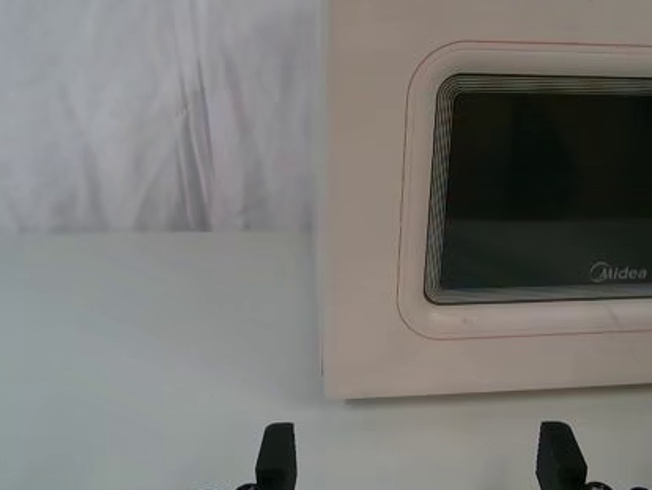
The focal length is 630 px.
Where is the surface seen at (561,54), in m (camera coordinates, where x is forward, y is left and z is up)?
(0.285, -0.112, 0.091)

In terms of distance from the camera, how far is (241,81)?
65.0cm

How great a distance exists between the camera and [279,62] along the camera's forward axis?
2.111ft

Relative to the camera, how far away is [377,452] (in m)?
0.35

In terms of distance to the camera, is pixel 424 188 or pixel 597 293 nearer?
pixel 424 188

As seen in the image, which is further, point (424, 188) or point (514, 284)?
point (514, 284)

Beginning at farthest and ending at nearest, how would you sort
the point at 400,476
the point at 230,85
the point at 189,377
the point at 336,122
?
the point at 230,85 → the point at 189,377 → the point at 400,476 → the point at 336,122

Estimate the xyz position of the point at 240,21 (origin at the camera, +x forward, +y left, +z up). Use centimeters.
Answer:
(62.8, 8.5, 22.4)

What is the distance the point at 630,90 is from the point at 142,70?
494 mm

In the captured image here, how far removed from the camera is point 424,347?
0.35m

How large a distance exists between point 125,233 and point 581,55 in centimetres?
48.9

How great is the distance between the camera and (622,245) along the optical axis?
13.36 inches

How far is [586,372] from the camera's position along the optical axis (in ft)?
1.20

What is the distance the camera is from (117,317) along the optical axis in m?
0.49

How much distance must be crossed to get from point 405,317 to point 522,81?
0.454 feet

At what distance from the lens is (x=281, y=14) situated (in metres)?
0.63

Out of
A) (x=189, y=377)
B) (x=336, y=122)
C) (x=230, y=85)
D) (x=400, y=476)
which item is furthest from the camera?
(x=230, y=85)

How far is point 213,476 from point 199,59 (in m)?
0.44

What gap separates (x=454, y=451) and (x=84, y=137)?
511 millimetres

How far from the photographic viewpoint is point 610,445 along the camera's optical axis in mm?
341

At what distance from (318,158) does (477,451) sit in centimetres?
18.4

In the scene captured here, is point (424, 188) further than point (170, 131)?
No

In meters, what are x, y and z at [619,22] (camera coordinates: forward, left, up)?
(0.279, -0.138, 0.105)
